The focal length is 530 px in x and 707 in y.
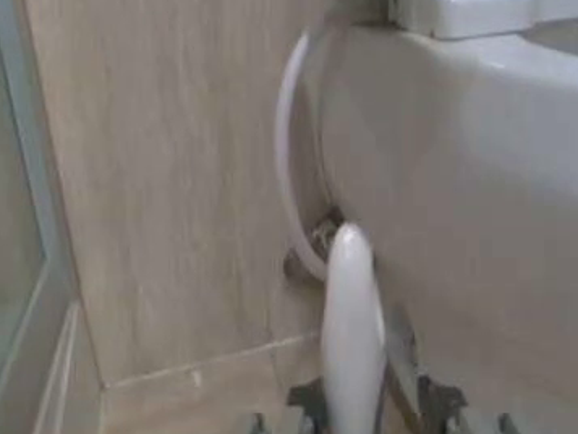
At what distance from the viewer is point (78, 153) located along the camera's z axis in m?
0.661

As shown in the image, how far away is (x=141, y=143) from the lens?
2.210 feet

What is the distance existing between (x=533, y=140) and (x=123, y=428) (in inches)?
21.49

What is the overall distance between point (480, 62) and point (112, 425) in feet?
1.782

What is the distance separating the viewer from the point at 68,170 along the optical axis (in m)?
0.662

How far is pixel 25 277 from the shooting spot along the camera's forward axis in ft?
2.204

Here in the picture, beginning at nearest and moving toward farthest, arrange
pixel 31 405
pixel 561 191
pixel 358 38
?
pixel 561 191 → pixel 358 38 → pixel 31 405

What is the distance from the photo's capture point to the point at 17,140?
2.144 ft

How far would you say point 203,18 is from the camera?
66.6 centimetres

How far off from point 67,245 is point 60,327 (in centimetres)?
8.2

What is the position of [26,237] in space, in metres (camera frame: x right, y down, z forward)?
(-0.312, 0.018, 0.666)

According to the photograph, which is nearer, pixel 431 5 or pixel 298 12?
pixel 431 5

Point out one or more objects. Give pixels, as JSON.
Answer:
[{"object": "toilet brush", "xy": [352, 327]}]

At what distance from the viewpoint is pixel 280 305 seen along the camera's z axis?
2.568 feet

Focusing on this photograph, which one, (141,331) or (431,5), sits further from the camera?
(141,331)

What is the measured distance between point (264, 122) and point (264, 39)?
82 millimetres

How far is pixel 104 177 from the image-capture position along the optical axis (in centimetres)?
67.1

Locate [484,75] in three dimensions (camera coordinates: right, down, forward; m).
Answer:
(0.131, -0.072, 0.335)
